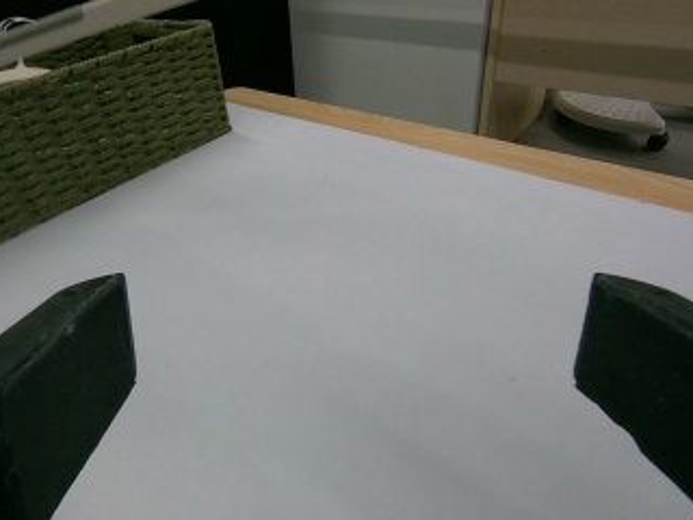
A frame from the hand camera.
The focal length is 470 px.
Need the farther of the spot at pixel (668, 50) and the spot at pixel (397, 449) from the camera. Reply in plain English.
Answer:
That would be the spot at pixel (668, 50).
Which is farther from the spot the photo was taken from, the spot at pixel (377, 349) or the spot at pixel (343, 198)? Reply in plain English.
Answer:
The spot at pixel (343, 198) is further.
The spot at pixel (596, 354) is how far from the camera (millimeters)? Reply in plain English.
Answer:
Close to 94 millimetres.
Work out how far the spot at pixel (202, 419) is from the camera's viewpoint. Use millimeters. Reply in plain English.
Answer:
Depth: 249 millimetres.
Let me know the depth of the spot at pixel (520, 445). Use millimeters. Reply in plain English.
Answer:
It's 231 millimetres away.
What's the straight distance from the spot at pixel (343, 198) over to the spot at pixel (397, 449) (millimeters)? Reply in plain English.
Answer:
My estimate is 241 millimetres.
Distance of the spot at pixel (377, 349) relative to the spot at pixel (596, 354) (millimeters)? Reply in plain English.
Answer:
My estimate is 194 millimetres.
